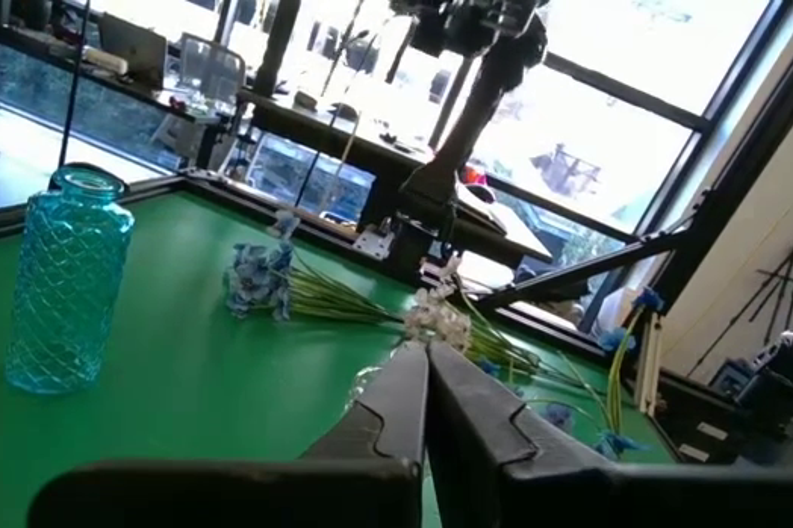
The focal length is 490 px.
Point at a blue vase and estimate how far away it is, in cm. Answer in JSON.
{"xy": [79, 226], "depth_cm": 27.8}
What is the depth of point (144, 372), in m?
0.366
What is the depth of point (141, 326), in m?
0.416
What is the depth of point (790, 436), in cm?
77.0
